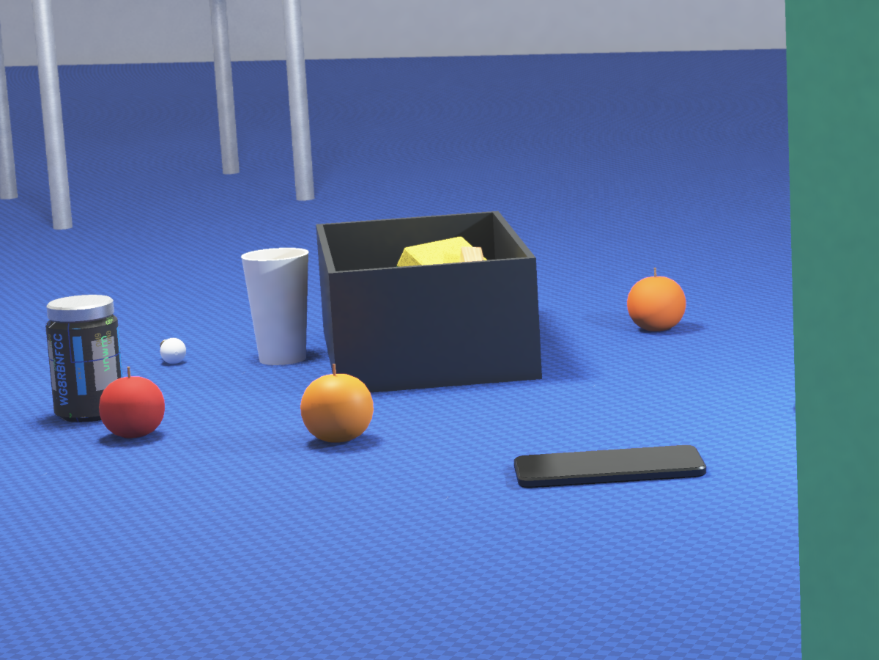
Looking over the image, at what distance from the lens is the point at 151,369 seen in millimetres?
2285

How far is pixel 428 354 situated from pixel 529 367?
0.10m

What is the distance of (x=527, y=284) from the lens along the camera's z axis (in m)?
2.12

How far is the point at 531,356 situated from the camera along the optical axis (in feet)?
7.01

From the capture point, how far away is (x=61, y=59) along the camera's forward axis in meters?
6.13

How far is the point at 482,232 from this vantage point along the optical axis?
2.41 m

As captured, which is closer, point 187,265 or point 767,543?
point 767,543

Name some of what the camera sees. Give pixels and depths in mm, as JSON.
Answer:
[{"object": "jar", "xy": [82, 354], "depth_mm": 2062}, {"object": "cup", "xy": [278, 303], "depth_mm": 2253}]

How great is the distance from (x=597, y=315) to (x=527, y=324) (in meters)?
0.30

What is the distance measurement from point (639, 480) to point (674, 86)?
2965mm

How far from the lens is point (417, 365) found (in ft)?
6.99

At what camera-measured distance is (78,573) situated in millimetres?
1630

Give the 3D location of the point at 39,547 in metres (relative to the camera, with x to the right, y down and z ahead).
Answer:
(-0.308, 0.167, 1.698)

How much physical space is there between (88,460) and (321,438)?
0.21 m

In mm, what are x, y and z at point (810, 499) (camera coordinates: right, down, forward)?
(194, 88, 1150)

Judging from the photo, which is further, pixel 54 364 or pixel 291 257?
pixel 291 257

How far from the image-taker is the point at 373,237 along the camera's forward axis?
239.7cm

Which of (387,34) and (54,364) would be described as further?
(387,34)
